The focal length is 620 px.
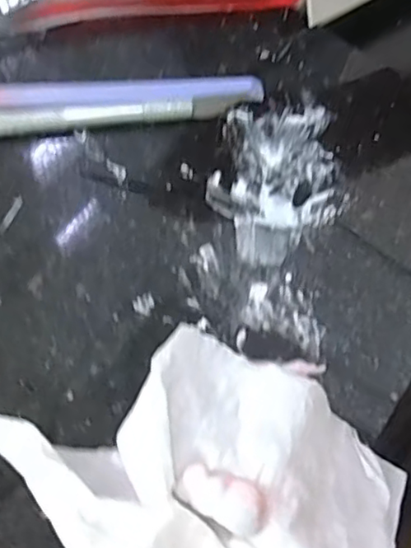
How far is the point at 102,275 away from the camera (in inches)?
8.46

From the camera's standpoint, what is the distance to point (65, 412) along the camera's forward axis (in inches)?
7.81

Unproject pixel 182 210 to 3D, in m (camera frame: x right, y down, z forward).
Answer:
(-0.009, -0.024, 0.228)

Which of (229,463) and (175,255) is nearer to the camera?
(229,463)

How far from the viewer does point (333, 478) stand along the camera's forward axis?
0.622 feet

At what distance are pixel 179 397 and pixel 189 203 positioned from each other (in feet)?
0.248

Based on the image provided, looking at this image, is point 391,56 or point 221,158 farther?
point 391,56

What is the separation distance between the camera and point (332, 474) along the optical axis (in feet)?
0.624

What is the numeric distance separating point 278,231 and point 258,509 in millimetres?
100

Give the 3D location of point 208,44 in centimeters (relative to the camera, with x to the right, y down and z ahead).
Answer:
(0.1, -9.7, 25.5)

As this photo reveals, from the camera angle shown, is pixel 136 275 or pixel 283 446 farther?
pixel 136 275

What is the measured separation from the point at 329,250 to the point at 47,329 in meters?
0.104

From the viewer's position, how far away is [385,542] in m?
0.181

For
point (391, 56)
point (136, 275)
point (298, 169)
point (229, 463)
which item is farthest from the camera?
point (391, 56)

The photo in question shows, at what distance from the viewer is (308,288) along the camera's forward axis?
222 millimetres

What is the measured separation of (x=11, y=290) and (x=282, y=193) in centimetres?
10.6

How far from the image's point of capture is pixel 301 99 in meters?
0.250

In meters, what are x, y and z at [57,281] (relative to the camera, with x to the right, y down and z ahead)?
(-0.052, 0.002, 0.213)

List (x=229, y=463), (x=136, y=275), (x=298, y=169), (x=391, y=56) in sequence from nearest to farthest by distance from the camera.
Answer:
(x=229, y=463), (x=136, y=275), (x=298, y=169), (x=391, y=56)

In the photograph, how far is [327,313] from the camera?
0.220 metres

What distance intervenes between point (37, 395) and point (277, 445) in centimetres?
7.8

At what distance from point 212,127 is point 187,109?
0.040 feet

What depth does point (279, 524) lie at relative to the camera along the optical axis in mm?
169
